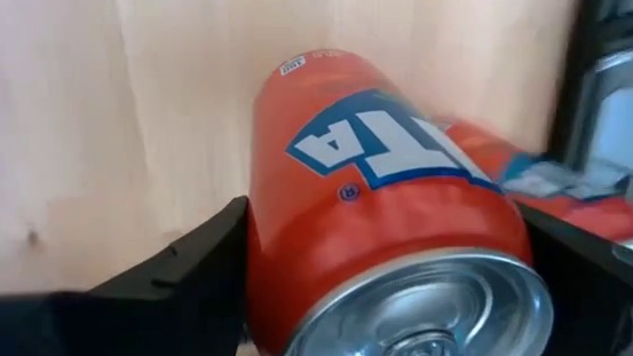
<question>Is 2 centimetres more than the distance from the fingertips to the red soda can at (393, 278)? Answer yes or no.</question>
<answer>No.</answer>
